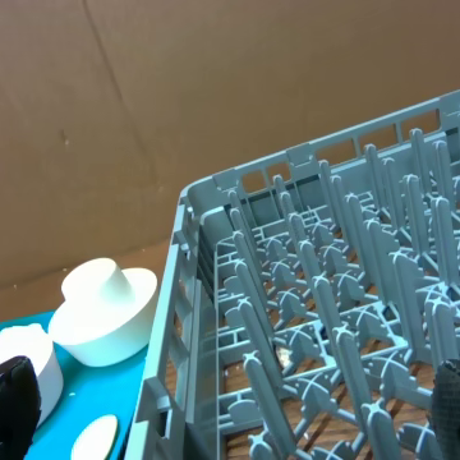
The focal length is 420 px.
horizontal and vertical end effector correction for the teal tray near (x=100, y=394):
Left by 12.5 cm, down by 22.7 cm.
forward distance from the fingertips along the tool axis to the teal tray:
21.1 cm.
